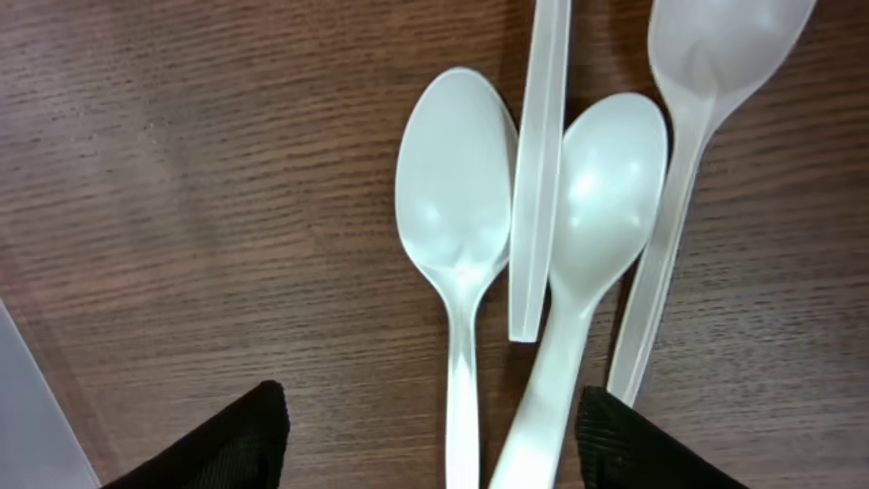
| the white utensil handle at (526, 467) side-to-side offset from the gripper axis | 32 millimeters right |
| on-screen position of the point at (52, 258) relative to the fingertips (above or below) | above |
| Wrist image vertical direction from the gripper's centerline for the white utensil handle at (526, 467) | down |
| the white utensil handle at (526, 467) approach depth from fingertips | 31 millimeters |
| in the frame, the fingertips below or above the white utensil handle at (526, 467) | above |
